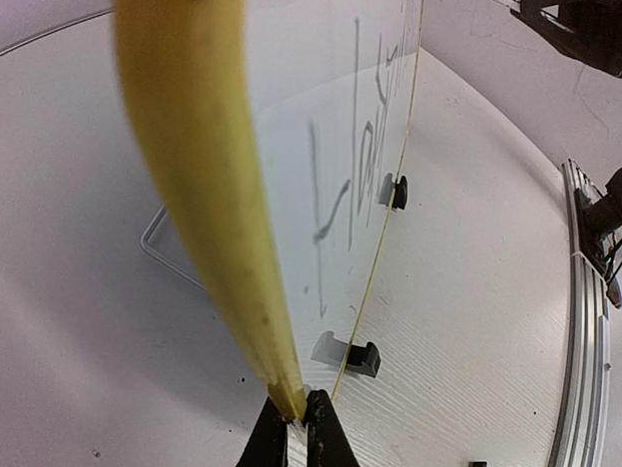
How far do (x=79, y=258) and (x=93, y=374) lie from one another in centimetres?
7.5

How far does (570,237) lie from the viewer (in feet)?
1.490

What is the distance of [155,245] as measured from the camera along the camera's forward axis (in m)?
0.209

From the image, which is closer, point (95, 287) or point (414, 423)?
point (95, 287)

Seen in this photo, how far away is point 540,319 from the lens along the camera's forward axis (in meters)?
0.319

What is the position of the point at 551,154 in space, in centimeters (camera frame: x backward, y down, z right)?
(-60.4, -16.8, 52.5)

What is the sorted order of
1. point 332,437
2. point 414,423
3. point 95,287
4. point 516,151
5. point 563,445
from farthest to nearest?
1. point 516,151
2. point 563,445
3. point 414,423
4. point 95,287
5. point 332,437

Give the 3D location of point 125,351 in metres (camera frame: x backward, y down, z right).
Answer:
(-0.169, 0.069, -0.106)

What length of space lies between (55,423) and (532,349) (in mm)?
404

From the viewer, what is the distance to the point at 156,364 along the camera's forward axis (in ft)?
0.567

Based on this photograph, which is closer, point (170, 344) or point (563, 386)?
point (170, 344)

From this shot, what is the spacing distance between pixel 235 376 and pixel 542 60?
726 millimetres

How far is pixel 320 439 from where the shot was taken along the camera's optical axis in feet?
0.223

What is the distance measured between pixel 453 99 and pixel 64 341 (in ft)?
1.961

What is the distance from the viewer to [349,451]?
64 mm

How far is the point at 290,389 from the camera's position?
0.071 m

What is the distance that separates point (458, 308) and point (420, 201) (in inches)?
4.42

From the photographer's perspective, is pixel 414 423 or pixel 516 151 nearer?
pixel 414 423

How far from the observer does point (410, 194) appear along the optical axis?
1.081 ft

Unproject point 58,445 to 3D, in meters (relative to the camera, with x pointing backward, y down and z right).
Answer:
(-0.125, 0.117, -0.137)

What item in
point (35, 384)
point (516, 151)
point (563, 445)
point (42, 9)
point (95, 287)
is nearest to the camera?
point (35, 384)

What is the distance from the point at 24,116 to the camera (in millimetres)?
210

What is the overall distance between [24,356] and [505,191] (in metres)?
0.533
